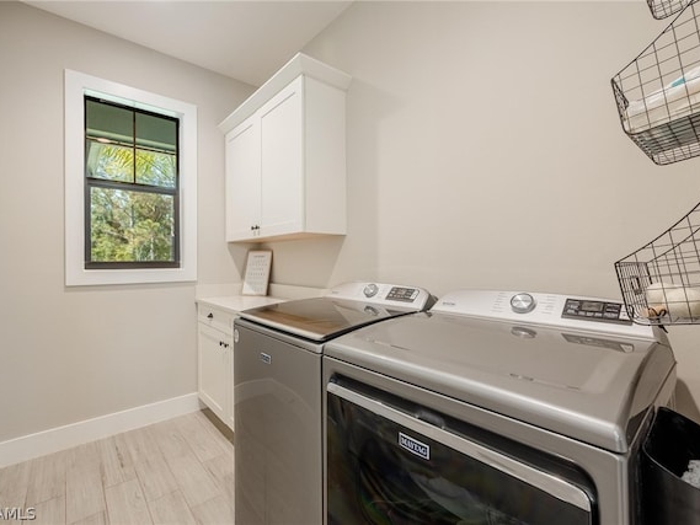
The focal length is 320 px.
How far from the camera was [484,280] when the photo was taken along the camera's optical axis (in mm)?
1316

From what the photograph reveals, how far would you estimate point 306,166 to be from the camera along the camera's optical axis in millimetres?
1765

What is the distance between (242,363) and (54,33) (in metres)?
2.41

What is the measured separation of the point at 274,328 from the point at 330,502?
56cm

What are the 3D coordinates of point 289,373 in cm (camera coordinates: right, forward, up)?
(-20, 108, -37)

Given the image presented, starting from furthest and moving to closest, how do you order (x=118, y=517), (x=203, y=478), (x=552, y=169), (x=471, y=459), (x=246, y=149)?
(x=246, y=149)
(x=203, y=478)
(x=118, y=517)
(x=552, y=169)
(x=471, y=459)

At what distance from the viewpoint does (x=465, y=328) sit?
0.97m

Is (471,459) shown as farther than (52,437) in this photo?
No

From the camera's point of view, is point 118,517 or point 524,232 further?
point 118,517

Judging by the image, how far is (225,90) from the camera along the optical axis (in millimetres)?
2711

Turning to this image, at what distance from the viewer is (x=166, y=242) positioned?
2.50 m

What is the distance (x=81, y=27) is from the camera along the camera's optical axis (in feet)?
6.83

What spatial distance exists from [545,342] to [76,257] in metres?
2.59

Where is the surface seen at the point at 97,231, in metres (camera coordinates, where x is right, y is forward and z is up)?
(-1.75, 2.21, 0.21)

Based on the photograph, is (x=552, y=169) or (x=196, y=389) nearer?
(x=552, y=169)

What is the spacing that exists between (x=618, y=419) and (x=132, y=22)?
117 inches

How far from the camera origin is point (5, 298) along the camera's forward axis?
1838 millimetres

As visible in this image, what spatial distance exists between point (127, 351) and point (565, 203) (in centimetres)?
270

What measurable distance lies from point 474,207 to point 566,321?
0.58 m

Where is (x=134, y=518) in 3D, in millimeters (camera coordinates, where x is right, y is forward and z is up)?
(-1007, 1488, -1195)

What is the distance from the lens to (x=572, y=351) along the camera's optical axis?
735 mm

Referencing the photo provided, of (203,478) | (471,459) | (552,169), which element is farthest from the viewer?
(203,478)

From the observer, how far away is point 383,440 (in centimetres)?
79
